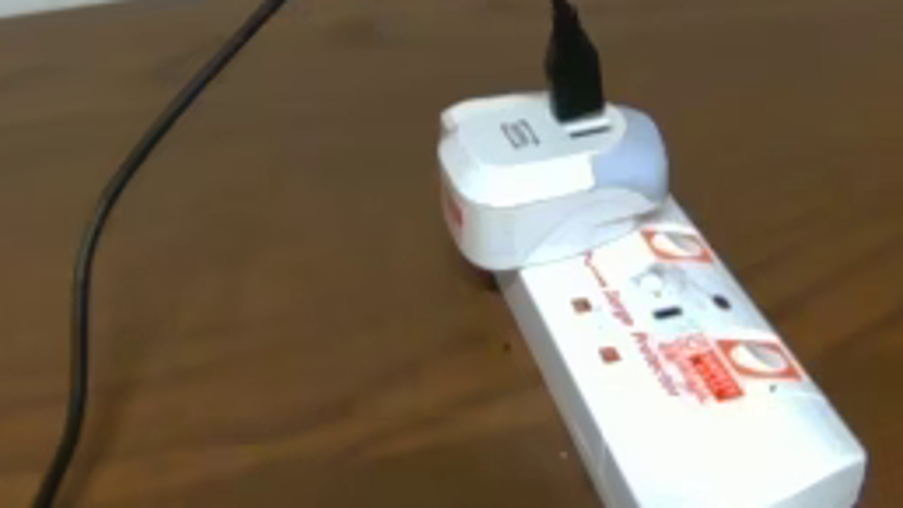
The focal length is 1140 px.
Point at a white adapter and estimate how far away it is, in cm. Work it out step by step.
Location: (551, 183)
Edges: (446, 190), (661, 163)
Size in the image = √((661 - 446)² + (190 - 163)²) = 217 px
True size ≈ 6.7 cm
Depth = focal length · true size / size in the image = 1140 · 6.7 / 217 = 35.2 cm
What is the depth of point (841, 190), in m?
0.416
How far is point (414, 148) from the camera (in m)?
0.460
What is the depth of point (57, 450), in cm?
32.9
